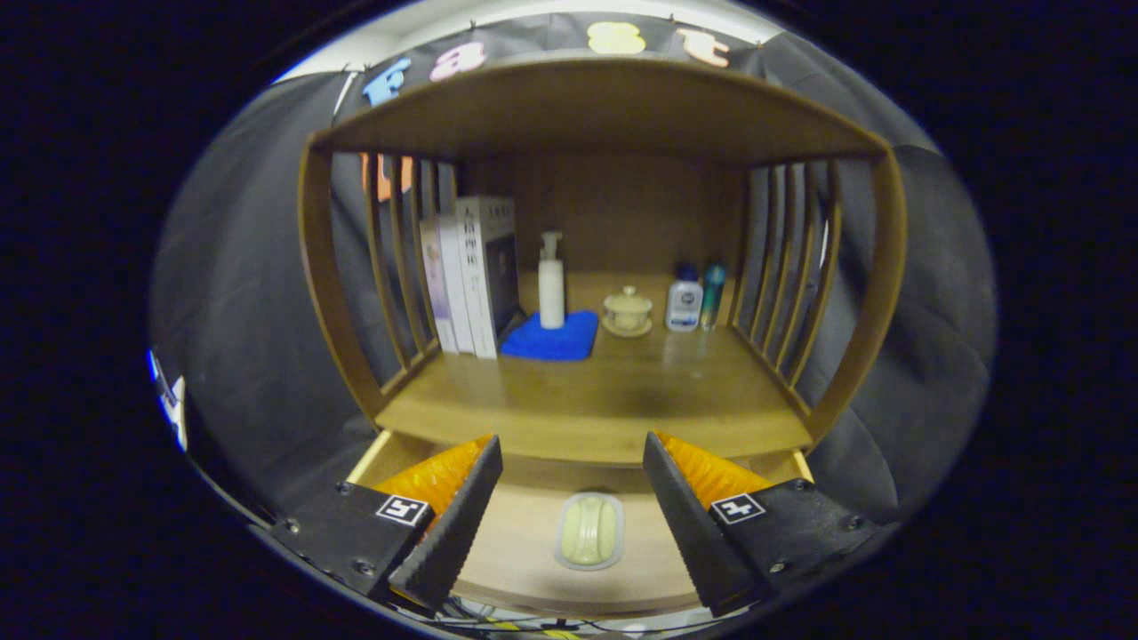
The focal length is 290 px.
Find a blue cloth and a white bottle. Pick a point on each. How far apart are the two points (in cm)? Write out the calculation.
Blue cloth: at (535, 343), depth ≈ 44.4 cm
White bottle: at (551, 269), depth ≈ 47.9 cm
Gap in the image plane ≈ 14.3 cm
Depth gap = 47.9 - 44.4 = 3.5 cm
Total distance = √(gap in the image plane² + depth gap²) = √(14.3² + 3.5²) = 14.7 cm
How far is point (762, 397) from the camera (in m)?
0.312
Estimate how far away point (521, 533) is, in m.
0.245
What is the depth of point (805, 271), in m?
0.273
